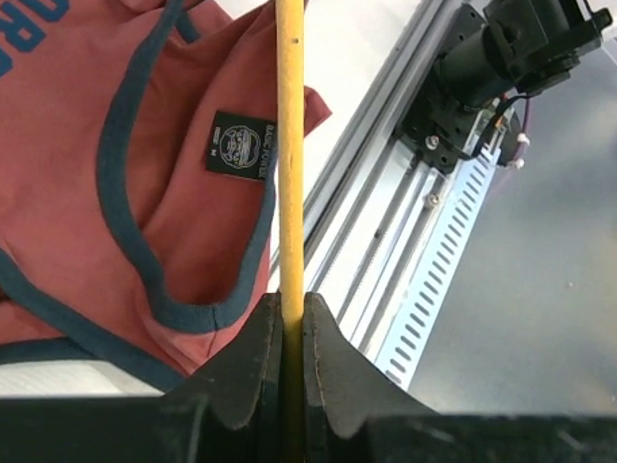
<question>Who's closer to the camera, pixel (475, 300) or pixel (207, 205)?</question>
<answer>pixel (207, 205)</answer>
<question>Can you tell how far pixel (220, 204) is from the camera? Measure in m. No need to be exact.</question>
<answer>0.34 metres</answer>
<question>Less than 0.2 metres between the lens and pixel (501, 155)?</question>
<answer>no</answer>
<question>Camera-wise, pixel (299, 365) or pixel (566, 396), which is closer?</question>
<answer>pixel (299, 365)</answer>
<question>distance from camera to pixel (146, 381)? Measure in m. No need to be exact.</question>
<answer>0.32 metres</answer>
<question>What is the distance between pixel (475, 300) and pixel (566, 396), measured point to point? Measure in m. No need to be exact.</question>
<answer>0.14 metres</answer>
